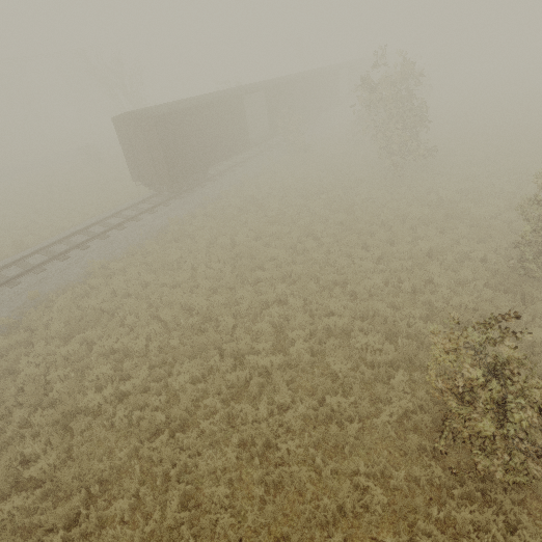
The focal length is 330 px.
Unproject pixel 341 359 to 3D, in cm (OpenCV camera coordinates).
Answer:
(180, 224, 865)

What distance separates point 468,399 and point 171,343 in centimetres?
772

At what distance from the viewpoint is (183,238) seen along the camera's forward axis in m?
16.0

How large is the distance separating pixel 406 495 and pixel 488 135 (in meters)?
24.8

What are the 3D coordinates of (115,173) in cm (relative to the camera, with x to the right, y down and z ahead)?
(-1307, -826, 2761)

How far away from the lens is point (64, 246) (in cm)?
1600

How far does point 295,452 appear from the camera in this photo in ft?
24.2

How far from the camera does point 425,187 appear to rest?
17.3m

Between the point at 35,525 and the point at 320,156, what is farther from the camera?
the point at 320,156

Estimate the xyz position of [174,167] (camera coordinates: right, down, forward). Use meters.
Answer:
(-5.35, -5.81, 18.21)

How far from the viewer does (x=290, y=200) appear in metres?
17.6

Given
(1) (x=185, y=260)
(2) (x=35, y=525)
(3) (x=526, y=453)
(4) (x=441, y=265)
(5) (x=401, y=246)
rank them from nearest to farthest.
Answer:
(3) (x=526, y=453) → (2) (x=35, y=525) → (4) (x=441, y=265) → (5) (x=401, y=246) → (1) (x=185, y=260)

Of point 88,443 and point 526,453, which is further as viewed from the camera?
point 88,443

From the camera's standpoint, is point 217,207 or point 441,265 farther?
point 217,207

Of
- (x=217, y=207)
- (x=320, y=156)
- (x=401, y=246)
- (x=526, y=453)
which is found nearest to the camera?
(x=526, y=453)

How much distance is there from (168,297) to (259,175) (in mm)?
12481

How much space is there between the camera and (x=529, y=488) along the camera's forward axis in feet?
20.7

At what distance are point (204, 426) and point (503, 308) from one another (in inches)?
329

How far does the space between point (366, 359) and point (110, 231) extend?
13.8m
